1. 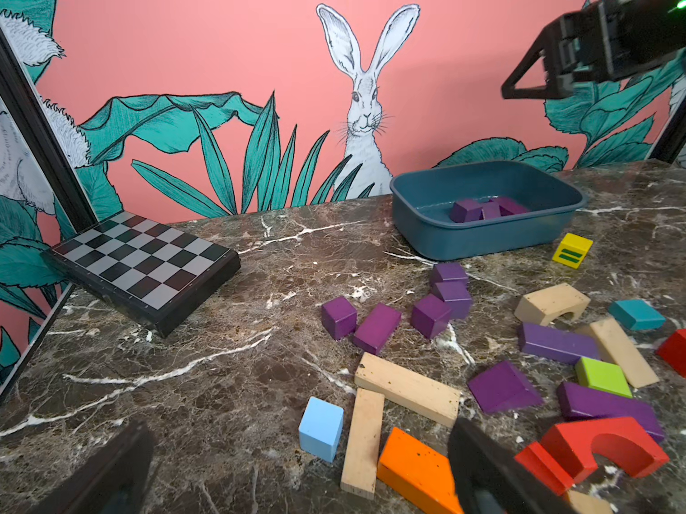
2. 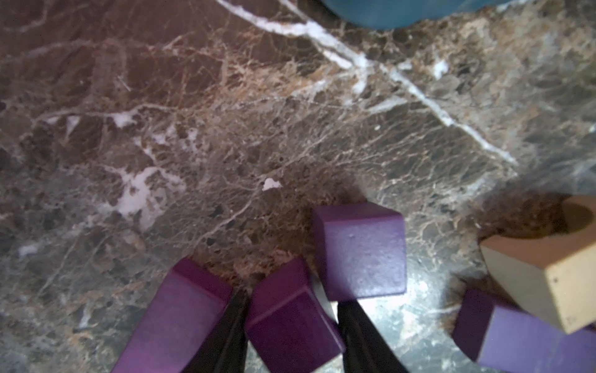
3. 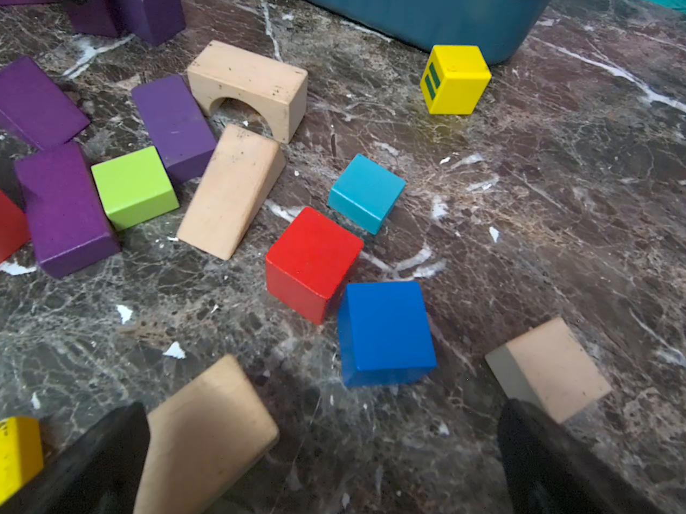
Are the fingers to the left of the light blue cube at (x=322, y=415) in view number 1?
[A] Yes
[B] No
[A] Yes
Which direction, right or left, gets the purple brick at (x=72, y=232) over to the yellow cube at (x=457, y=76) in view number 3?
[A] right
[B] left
[A] right
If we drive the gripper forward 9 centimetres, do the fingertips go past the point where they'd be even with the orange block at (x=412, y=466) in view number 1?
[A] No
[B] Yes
[B] Yes
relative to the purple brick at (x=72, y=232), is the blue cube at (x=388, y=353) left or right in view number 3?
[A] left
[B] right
[B] right
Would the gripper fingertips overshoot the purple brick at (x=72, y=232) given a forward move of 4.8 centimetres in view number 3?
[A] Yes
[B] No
[B] No
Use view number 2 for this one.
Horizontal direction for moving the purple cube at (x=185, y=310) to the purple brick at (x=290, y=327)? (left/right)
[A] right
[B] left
[A] right
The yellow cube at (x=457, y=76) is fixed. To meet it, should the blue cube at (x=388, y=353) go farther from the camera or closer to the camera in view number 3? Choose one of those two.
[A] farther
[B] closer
[A] farther
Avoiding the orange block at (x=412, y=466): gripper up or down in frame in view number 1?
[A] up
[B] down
[A] up
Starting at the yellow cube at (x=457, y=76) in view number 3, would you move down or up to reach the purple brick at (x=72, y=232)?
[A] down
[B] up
[A] down
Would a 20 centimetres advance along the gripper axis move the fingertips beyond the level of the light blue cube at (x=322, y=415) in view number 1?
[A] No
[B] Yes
[B] Yes
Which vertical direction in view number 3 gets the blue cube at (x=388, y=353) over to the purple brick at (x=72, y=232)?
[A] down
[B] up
[B] up
